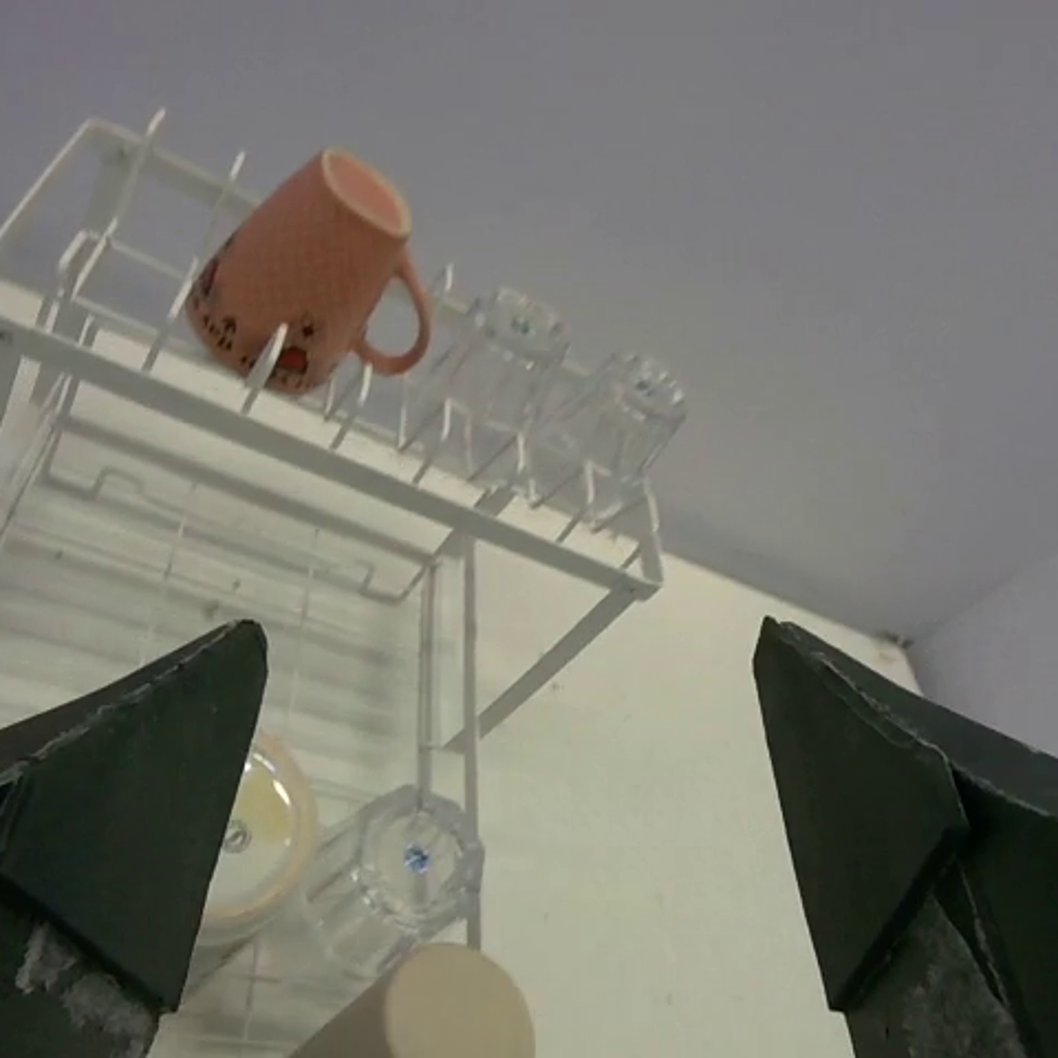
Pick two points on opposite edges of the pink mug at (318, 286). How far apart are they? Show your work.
Real size: about 9.3 cm
Opposite edges: (248, 216), (404, 372)
Size in the image = sqrt((404 - 248)^2 + (372 - 216)^2) = 221 px
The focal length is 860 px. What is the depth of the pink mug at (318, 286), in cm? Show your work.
Depth = focal length * real size / size in the image = 860 * 9.3 / 221 = 36.2 cm
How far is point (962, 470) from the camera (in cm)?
89.1
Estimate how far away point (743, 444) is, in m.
0.84
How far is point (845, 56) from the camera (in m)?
0.59
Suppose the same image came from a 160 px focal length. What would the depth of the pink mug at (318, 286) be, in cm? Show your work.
Depth = focal length * real size / size in the image = 160 * 9.3 / 221 = 6.7 cm
